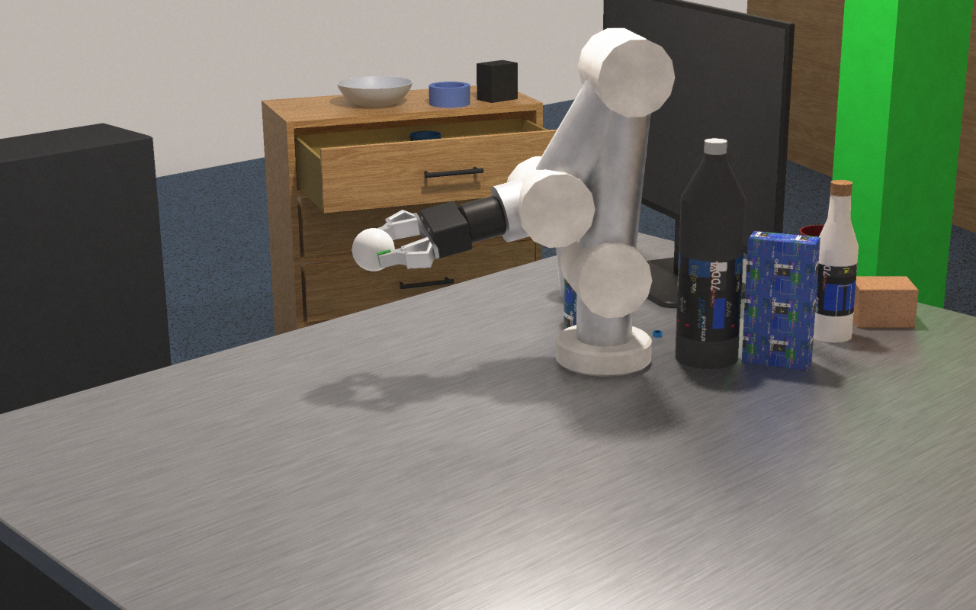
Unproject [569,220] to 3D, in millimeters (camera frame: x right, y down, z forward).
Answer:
(108, -112, 1916)

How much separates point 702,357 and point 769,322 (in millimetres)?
104

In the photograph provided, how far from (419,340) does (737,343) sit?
460mm

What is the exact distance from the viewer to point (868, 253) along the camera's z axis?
328.8cm

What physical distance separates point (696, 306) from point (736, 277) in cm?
6.7

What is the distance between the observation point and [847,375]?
1962 millimetres

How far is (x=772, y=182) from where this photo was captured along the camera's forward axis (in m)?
2.055

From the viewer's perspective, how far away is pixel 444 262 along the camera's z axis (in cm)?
367.3

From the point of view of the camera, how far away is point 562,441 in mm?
1758

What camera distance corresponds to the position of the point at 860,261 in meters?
3.308

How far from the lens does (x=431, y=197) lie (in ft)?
11.010

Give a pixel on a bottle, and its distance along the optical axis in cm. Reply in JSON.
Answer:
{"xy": [836, 268], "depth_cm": 205.2}

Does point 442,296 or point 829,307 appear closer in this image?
point 829,307

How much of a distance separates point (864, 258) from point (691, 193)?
148.5 centimetres

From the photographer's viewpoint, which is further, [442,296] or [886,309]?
[442,296]

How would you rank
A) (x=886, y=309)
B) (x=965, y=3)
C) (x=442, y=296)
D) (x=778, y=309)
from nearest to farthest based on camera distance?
(x=778, y=309) < (x=886, y=309) < (x=442, y=296) < (x=965, y=3)

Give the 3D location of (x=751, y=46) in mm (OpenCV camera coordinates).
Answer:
(377, -370, 2061)

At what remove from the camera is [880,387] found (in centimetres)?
191.8
